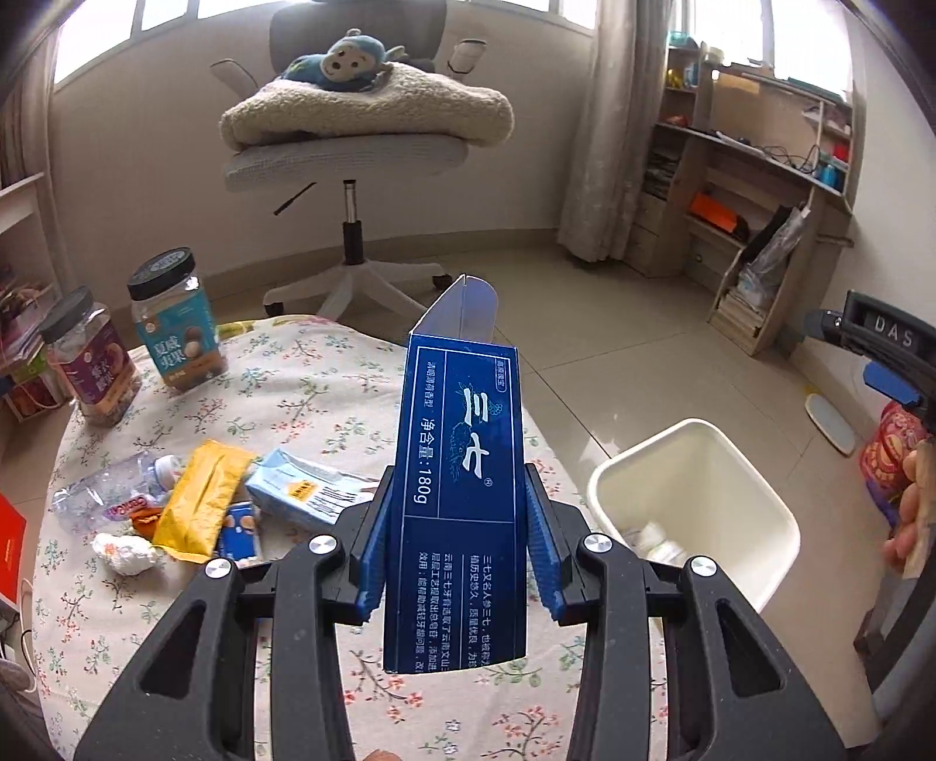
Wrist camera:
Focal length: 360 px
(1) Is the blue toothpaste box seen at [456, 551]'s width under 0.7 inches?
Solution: Nope
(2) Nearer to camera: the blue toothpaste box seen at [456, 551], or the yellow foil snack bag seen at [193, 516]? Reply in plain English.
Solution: The nearer one is the blue toothpaste box.
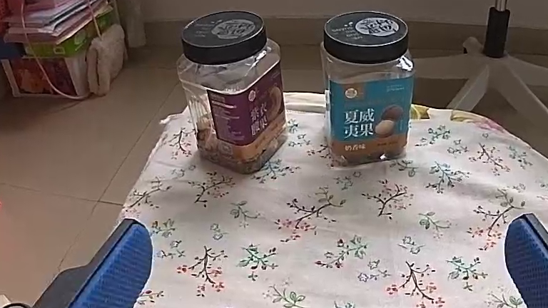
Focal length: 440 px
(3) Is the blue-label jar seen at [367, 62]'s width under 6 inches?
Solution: Yep
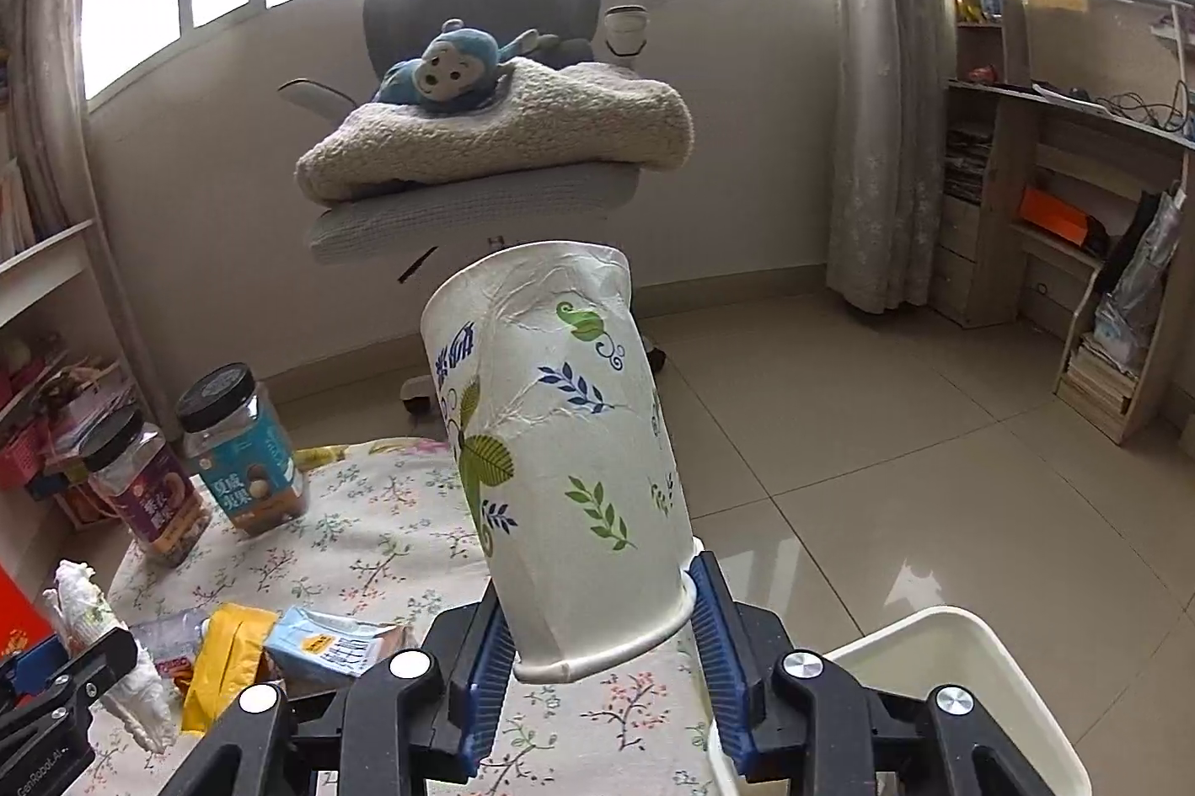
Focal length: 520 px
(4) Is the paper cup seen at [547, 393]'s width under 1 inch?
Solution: Nope
